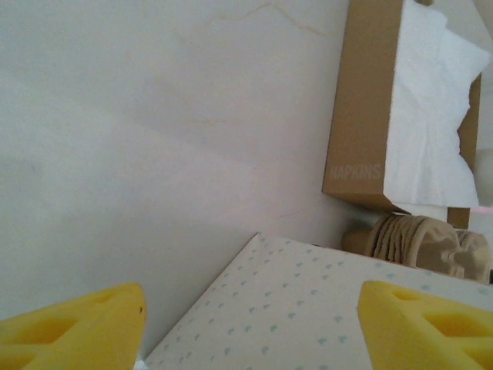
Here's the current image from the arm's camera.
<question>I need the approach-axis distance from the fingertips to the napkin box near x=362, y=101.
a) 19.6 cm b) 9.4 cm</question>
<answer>a</answer>
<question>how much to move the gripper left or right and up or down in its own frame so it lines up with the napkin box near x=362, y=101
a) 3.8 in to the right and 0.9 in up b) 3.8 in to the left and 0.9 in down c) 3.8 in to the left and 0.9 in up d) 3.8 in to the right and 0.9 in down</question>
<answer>a</answer>
